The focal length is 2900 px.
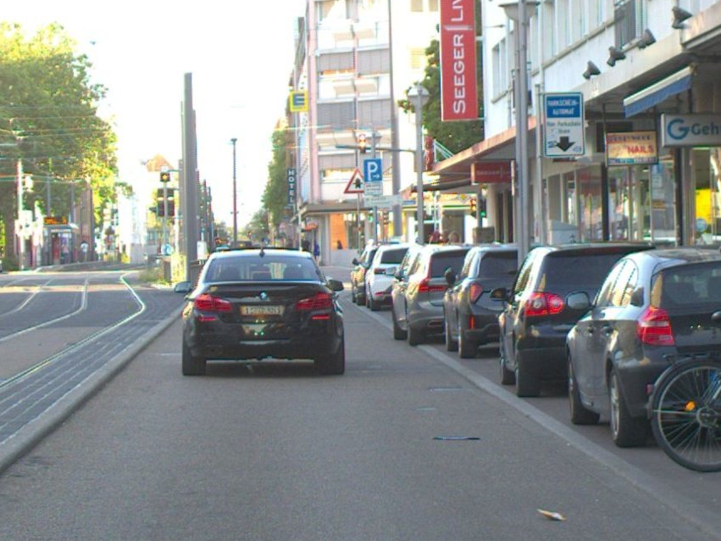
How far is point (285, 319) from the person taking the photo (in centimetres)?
3218

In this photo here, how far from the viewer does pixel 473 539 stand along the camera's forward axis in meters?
15.3

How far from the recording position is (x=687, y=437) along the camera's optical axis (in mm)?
18617

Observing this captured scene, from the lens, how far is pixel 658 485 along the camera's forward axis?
60.9 feet

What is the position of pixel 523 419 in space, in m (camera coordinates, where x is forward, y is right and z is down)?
(25.86, 1.45, 1.31)

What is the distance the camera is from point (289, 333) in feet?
106

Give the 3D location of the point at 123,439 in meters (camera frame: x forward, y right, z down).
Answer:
(23.27, -1.90, 1.35)

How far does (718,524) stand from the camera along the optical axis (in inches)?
627

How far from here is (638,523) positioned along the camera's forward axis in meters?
16.1

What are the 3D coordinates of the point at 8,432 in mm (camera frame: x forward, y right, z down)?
(23095, -2813, 1277)

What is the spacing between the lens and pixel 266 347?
32372mm

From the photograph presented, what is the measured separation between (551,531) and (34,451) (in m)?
6.18

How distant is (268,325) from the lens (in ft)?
106
